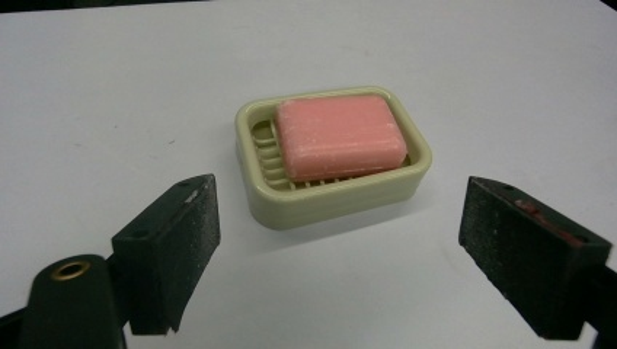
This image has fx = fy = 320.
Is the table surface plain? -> Yes, mostly plain.
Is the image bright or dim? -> Somewhat dim, with soft light.
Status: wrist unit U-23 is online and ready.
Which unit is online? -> The online unit is U-23.
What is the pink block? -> It looks like a bar of soap.
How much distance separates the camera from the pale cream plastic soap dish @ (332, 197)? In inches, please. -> Approximately 7.4 inches
